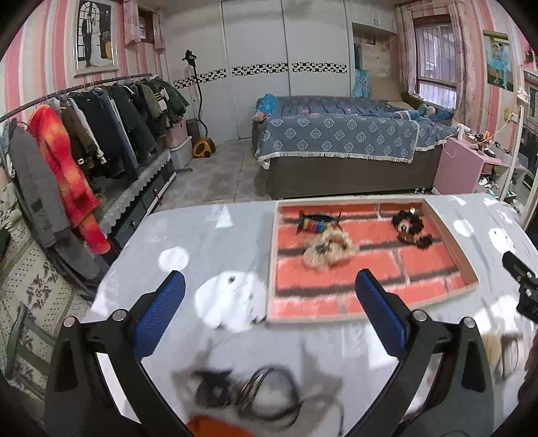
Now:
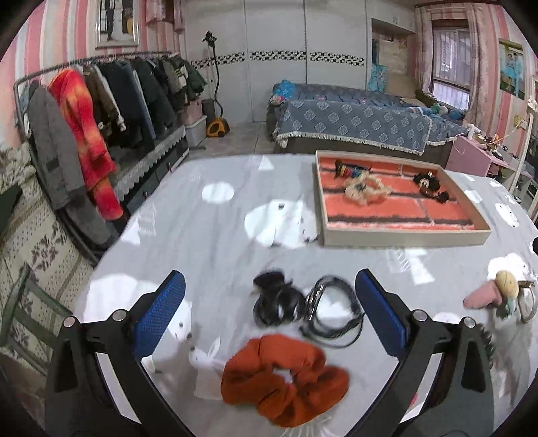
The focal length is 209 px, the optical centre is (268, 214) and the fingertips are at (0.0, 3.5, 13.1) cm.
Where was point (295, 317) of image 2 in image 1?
[232, 403]
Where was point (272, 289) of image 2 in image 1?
[209, 379]
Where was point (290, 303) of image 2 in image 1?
[227, 390]
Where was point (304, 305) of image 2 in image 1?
[240, 395]
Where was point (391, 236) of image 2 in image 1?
[344, 319]
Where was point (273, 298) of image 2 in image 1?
[211, 386]
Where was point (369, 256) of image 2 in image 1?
[320, 340]
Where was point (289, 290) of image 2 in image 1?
[225, 381]
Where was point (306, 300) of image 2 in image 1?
[241, 391]
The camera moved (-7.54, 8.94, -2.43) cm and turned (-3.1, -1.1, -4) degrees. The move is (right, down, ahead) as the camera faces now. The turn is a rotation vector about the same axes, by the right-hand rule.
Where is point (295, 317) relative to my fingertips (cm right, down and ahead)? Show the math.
Same point in image 1: (232, 403)
Lens distortion: too large to triangulate
Estimated depth ≈ 18.5 cm
Right of the camera ≈ 2.6 cm
Down from the camera ≈ 10.2 cm
From the fingertips = (right, down, depth) - fingertips = (2.6, 10.2, 18.5) - (0.0, 3.5, 13.1) = (2.6, 6.7, 5.4) cm
Is that point where the fingertips would close? no
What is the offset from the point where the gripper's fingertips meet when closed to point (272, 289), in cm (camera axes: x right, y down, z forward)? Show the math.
Same point in image 1: (209, 379)
Lens distortion: too large to triangulate
Estimated depth ≈ 18.8 cm
Right of the camera ≈ 0.4 cm
Down from the camera ≈ 7.2 cm
From the fingertips = (right, down, depth) - fingertips = (0.4, 7.2, 18.8) - (0.0, 3.5, 13.1) = (0.4, 3.7, 5.7) cm
Is that point where the fingertips would close? no
